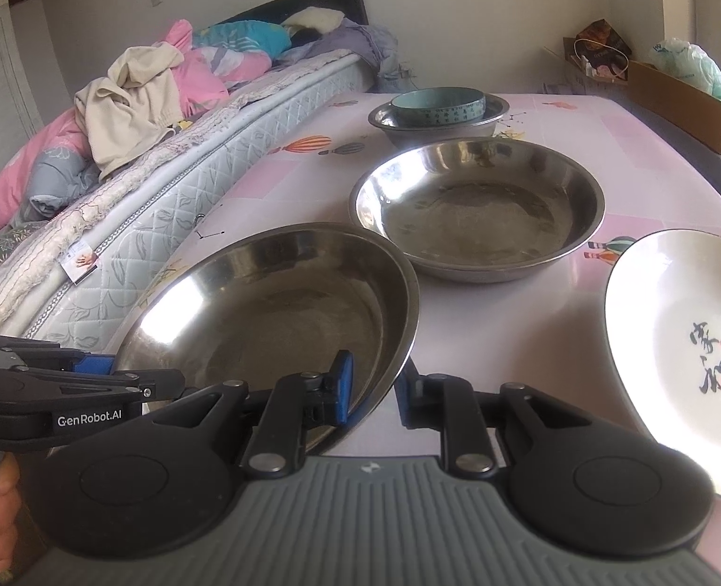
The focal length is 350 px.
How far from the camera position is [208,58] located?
0.91 metres

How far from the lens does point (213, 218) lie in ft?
1.22

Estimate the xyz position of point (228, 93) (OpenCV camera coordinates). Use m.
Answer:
(-0.449, -0.664, 0.983)

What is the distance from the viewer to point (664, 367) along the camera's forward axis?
131 mm

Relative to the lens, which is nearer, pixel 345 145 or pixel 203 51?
pixel 345 145

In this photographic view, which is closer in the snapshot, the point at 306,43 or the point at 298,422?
the point at 298,422

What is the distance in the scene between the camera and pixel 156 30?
169.2 cm

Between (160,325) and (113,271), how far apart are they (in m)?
0.43

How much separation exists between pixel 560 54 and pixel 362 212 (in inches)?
73.62

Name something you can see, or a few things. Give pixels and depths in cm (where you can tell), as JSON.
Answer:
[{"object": "white plate", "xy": [681, 348]}, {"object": "steel pan", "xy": [272, 315], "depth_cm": 21.8}]

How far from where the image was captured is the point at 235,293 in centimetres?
23.1

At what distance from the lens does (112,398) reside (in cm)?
12.6

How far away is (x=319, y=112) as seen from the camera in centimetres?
60.0

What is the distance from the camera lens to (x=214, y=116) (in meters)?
0.71

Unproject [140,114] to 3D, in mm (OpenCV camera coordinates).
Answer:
(-618, -485, 741)

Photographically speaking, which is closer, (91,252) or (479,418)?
(479,418)

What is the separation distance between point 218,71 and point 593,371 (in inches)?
51.17

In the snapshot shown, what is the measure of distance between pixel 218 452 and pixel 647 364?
192 millimetres
